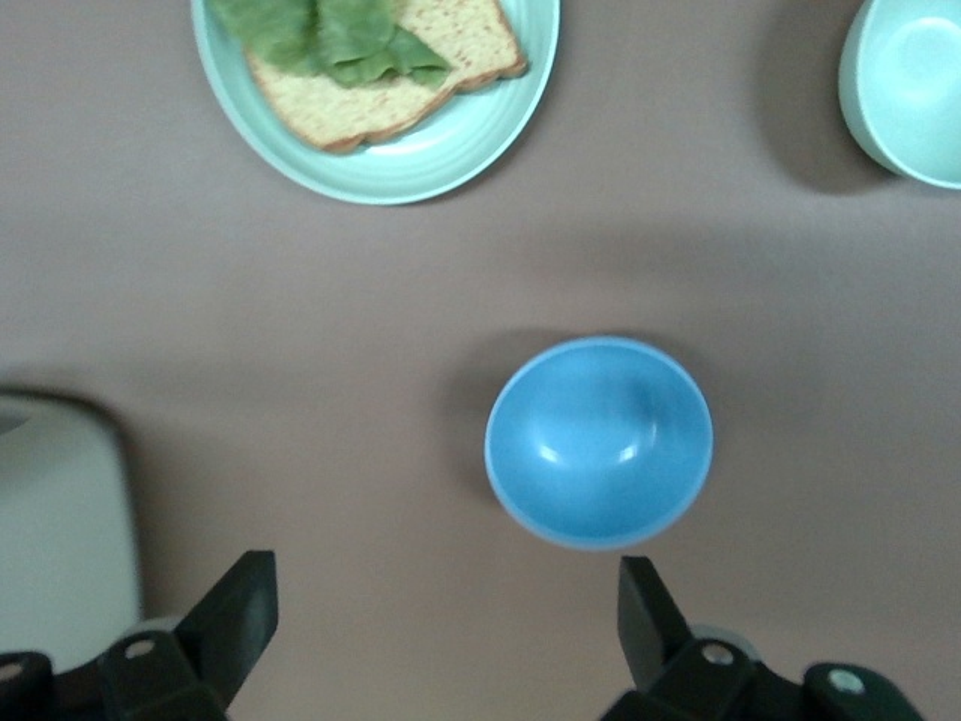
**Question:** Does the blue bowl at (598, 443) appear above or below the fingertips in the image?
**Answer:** above

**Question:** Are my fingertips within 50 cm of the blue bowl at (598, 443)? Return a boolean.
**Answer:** true

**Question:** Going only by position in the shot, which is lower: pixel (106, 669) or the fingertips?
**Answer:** pixel (106, 669)

